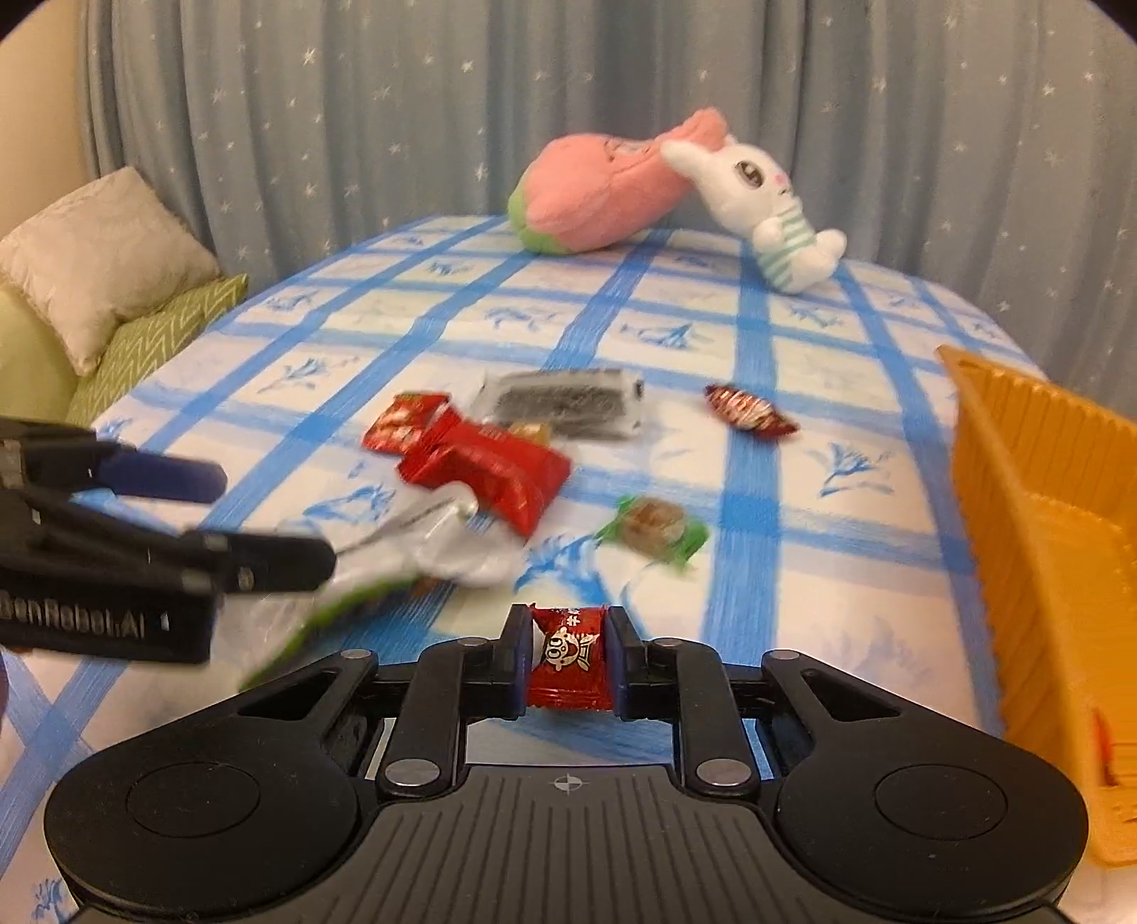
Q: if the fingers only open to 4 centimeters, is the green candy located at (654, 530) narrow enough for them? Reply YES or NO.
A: YES
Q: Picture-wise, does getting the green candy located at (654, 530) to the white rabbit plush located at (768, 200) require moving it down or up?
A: up
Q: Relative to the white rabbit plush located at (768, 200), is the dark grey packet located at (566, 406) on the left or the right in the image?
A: left
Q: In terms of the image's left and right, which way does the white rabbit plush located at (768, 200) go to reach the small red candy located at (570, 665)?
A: left
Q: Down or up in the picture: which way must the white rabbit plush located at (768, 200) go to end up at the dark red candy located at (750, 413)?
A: down
